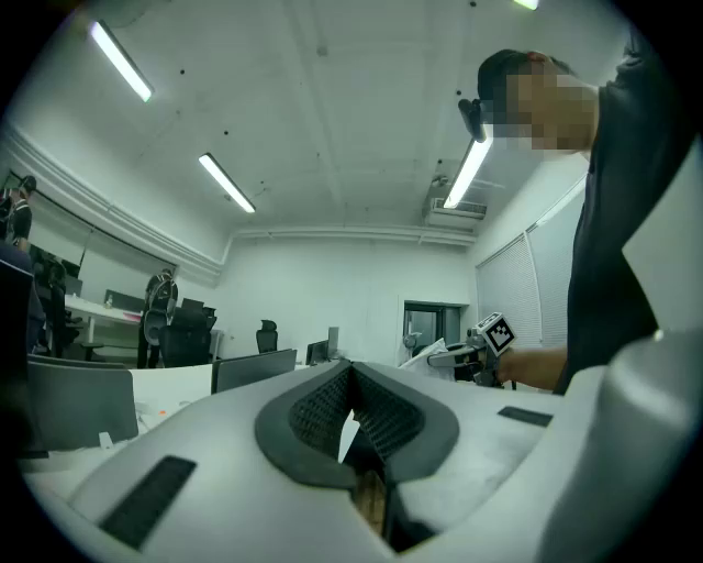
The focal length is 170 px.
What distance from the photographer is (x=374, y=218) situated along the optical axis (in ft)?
10.340

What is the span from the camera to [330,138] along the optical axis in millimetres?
1911

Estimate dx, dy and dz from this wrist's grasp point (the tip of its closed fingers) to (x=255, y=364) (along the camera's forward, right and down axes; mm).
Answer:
(723, -563, 429)

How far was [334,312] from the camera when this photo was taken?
2.880m

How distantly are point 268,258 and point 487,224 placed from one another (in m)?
4.217

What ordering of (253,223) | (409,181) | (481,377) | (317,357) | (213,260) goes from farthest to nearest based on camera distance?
(253,223)
(213,260)
(409,181)
(317,357)
(481,377)

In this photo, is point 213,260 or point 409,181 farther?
point 213,260

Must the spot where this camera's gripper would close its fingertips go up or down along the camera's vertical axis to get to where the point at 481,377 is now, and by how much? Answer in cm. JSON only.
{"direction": "down", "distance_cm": 15.3}

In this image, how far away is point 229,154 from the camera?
1988mm

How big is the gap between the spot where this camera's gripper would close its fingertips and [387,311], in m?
2.759

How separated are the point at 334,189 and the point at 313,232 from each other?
0.876 m

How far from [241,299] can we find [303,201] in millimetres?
2452

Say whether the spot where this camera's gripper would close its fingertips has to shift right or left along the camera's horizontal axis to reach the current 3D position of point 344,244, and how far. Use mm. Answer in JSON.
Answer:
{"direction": "left", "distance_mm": 138}

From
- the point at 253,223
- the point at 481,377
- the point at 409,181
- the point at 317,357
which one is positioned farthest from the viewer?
the point at 253,223

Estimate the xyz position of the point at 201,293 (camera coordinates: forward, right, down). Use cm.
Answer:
(300.2, -335.5, 25.6)

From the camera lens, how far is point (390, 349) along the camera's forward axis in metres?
2.575

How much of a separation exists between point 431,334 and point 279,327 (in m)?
2.835

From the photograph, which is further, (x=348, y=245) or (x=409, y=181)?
(x=348, y=245)

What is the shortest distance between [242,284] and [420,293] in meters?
3.660

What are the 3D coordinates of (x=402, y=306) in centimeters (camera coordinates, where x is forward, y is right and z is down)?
(268.5, 85.9, 41.0)

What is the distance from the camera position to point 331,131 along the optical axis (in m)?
1.818

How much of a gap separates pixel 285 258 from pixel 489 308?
3.797 m

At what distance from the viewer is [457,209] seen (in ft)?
7.622

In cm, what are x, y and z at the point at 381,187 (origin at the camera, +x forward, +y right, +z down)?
(263.6, 53.2, -163.3)

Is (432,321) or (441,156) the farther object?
(432,321)

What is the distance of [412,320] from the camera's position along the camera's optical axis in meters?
2.944

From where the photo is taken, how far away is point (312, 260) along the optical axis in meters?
3.233
